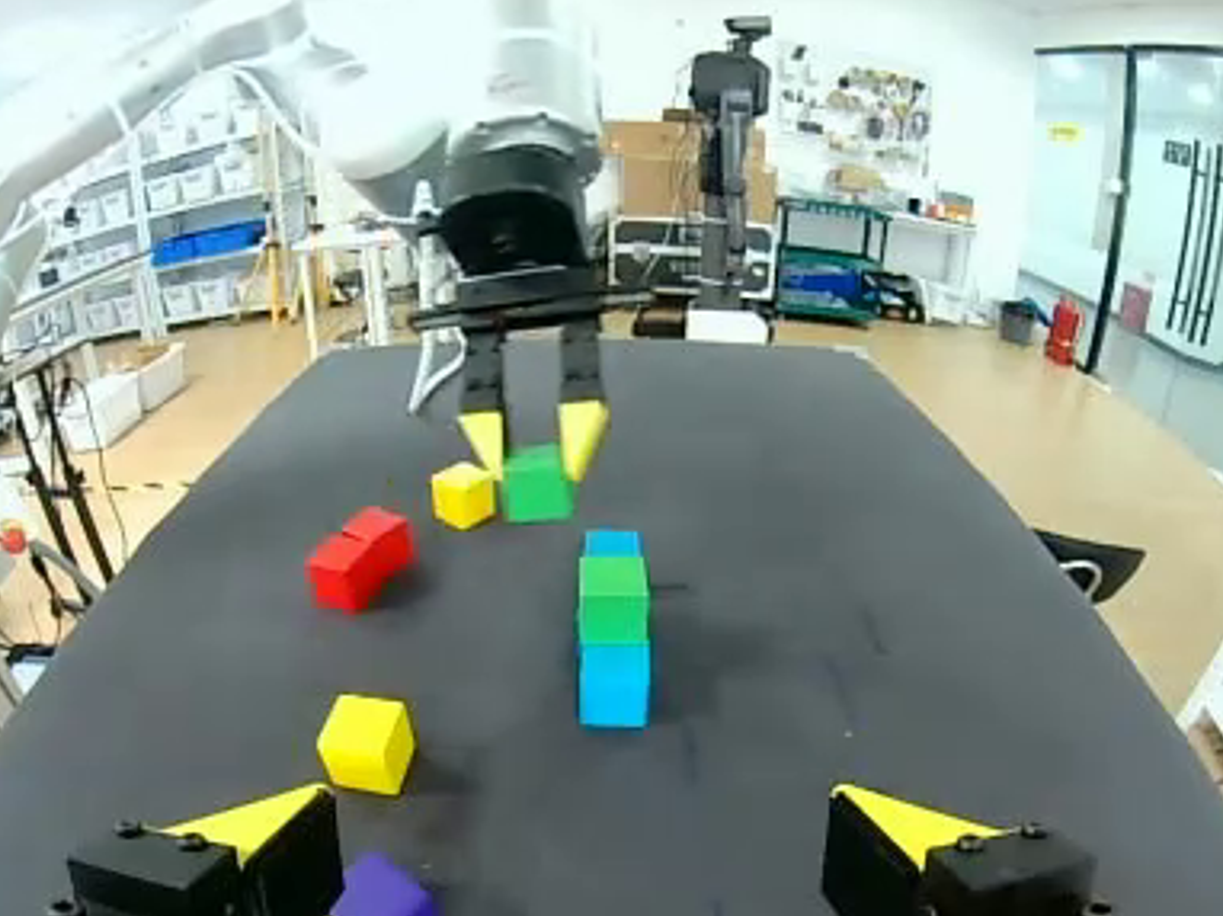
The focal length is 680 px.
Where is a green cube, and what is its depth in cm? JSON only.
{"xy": [609, 581], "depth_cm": 30.1}
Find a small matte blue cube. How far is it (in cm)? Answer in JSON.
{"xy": [609, 670], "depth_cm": 29.5}
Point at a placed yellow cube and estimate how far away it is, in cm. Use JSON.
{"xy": [462, 488], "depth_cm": 43.1}
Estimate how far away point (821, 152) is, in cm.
378.6
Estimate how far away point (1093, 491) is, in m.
2.172
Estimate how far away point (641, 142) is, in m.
3.445
